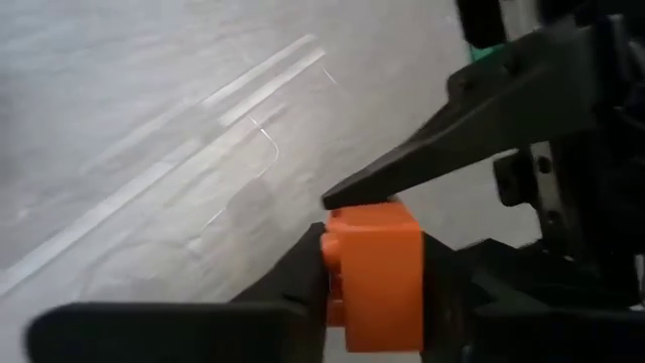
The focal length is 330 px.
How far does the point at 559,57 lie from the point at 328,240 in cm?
7.8

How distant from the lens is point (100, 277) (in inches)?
5.90

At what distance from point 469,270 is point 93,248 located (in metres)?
0.162

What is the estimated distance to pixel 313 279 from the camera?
0.070m

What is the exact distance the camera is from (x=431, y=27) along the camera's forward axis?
1.196 ft

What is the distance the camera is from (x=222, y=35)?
223 millimetres

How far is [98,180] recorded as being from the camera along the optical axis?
0.529 feet

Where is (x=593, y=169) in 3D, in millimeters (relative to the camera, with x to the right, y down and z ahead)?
(88, -5, 106)

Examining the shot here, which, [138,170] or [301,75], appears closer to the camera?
[138,170]

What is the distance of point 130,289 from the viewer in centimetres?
15.4

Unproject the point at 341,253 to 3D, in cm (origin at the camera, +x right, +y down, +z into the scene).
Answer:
(0.4, 1.6, 7.6)

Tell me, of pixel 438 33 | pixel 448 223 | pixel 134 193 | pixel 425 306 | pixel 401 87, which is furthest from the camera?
pixel 438 33

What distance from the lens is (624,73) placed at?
0.285 ft

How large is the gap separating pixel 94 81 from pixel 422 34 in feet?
1.012

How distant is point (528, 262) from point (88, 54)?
235 mm

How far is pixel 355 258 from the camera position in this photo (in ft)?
0.250
